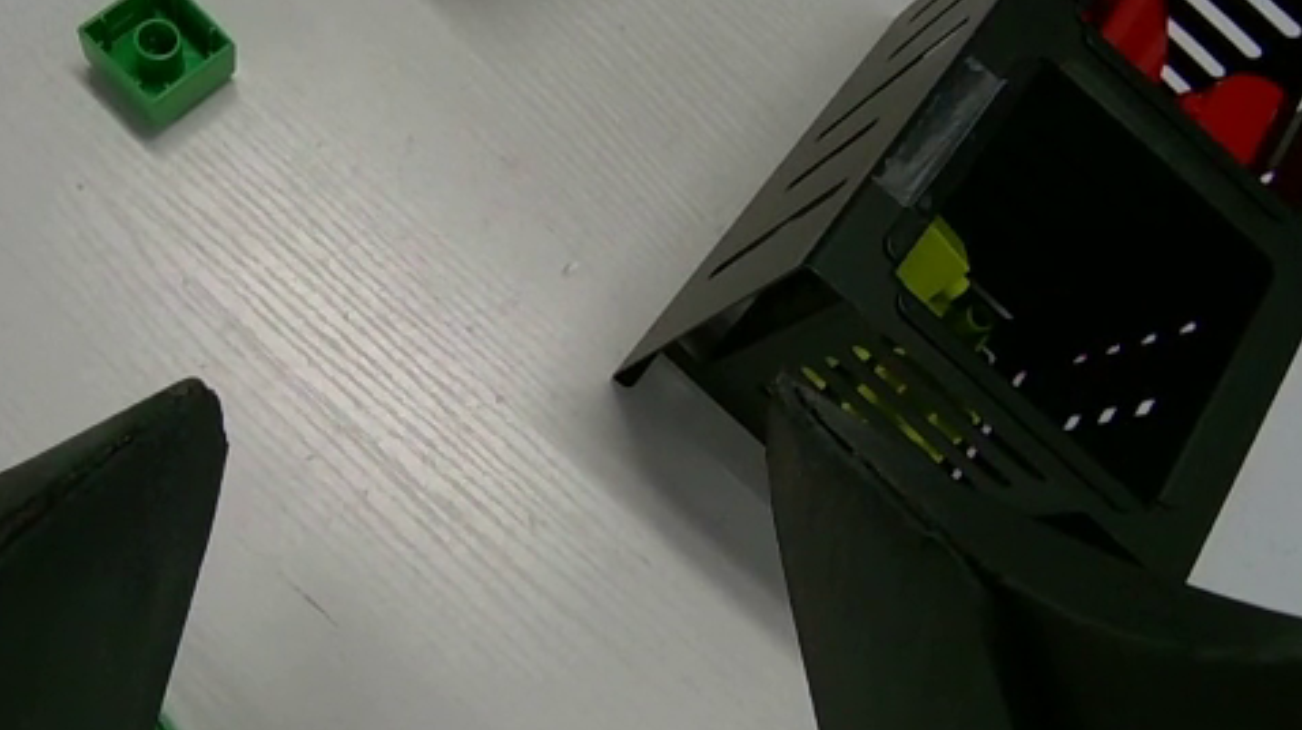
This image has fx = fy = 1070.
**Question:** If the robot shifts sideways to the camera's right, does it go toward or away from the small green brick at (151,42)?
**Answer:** Away from.

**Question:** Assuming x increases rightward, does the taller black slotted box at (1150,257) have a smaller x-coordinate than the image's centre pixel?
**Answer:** No.

